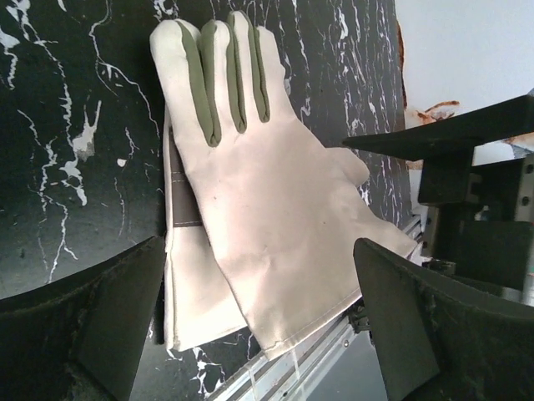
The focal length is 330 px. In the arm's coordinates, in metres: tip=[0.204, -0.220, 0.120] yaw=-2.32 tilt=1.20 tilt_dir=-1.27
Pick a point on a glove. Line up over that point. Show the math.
Glove: pixel (284, 213)
Going straight down, the gripper lands at: (131, 237)
Offset right in the image: about 0.103 m
Offset up in the image: about 0.019 m
Image right, in the arm's axes = (cos(yaw), sin(yaw)) = (cos(-2.32), sin(-2.32)) = (-0.681, -0.732)
Image up, in the arm's axes = (-sin(yaw), cos(yaw)) = (0.732, -0.681)
Move = offset right * image right + offset up * image up = 0.103 * (-0.681, -0.732) + 0.019 * (0.732, -0.681) = (-0.056, -0.088) m
Goal = tip + move = (0.204, -0.220) + (-0.056, -0.088) = (0.148, -0.308) m
Length of the move = sqrt((-0.056)^2 + (-0.088)^2) = 0.104 m
Lined up already (within 0.02 m)? 0.104 >= 0.02, so no
